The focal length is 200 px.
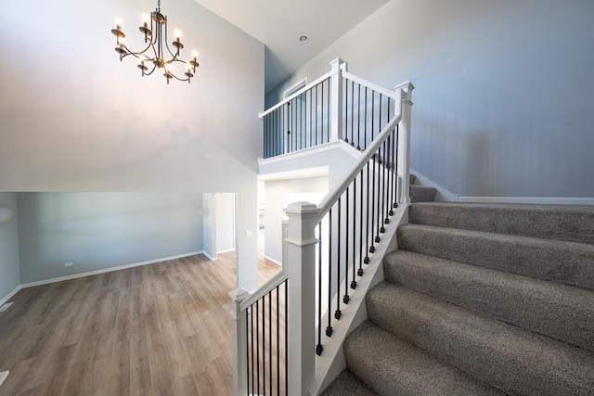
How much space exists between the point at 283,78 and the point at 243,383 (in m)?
6.38

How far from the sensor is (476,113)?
2.49 meters

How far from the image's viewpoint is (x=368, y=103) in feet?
11.5

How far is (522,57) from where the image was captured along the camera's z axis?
220 cm

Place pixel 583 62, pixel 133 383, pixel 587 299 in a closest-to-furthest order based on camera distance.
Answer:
1. pixel 587 299
2. pixel 583 62
3. pixel 133 383

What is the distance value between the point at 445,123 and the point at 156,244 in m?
7.45

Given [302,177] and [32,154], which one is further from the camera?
[302,177]

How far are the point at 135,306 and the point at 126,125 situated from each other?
3.26 meters

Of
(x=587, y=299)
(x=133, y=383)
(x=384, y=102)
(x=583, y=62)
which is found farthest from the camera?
(x=384, y=102)

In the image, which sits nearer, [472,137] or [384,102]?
[472,137]

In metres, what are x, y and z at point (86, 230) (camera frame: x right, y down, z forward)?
(-5.33, 0.82, 5.15)

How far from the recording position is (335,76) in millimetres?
2658

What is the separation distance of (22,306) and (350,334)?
6033mm

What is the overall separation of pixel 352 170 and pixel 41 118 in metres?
3.80

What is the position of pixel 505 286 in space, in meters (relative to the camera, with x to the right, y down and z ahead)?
(1.07, 0.45, 1.04)

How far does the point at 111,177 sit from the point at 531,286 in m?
4.34

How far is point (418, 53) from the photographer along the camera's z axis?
299 centimetres

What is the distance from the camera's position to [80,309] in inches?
146

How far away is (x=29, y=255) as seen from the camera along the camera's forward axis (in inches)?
178

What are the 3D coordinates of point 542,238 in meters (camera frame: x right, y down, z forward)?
(1.55, 0.26, 1.29)

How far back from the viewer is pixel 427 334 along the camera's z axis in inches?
42.3

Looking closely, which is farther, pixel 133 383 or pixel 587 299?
pixel 133 383

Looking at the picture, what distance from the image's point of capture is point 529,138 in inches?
85.6
